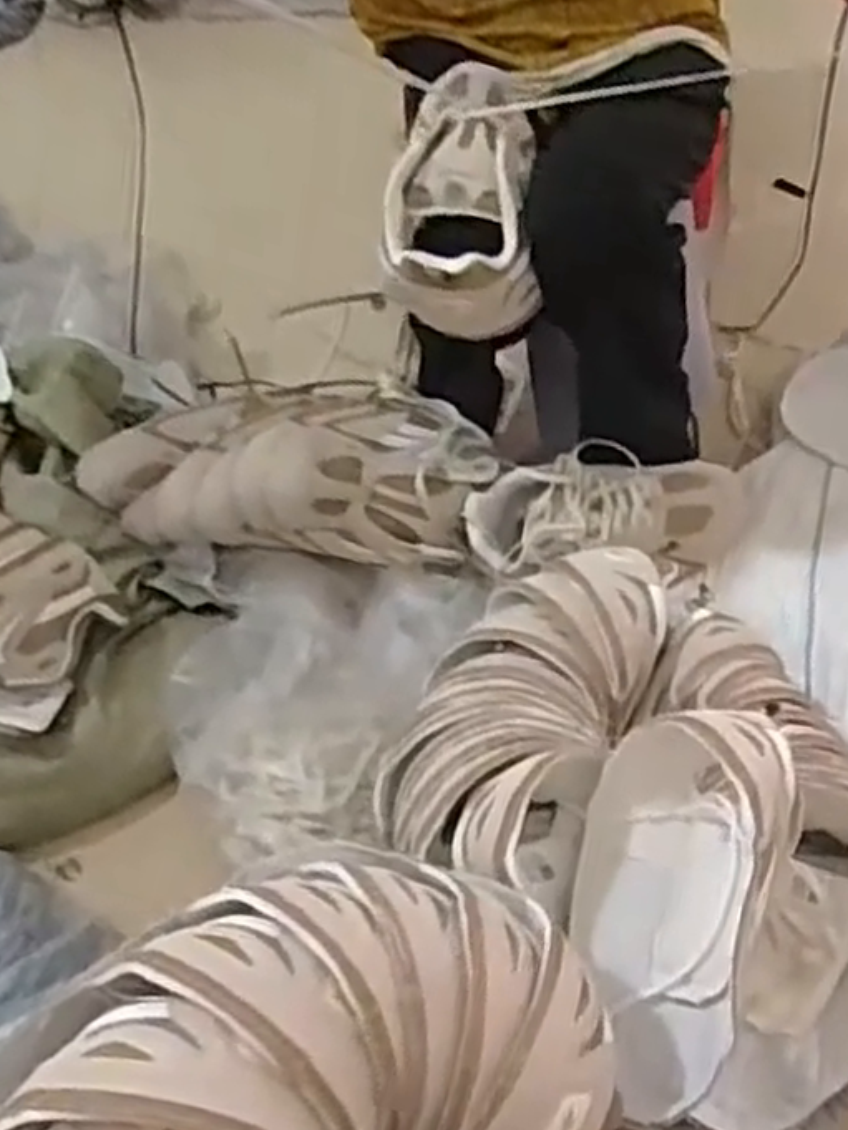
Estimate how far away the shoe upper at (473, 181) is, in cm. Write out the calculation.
Edges: (457, 66), (466, 341)
Real size: about 22.4 cm
Size in pixels = sqrt((466 - 457)^2 + (341 - 66)^2) = 275 px
Focal length: about 1140 px
Distance = focal length * real size / size in pixels = 1140 * 22.4 / 275 = 92.9 cm
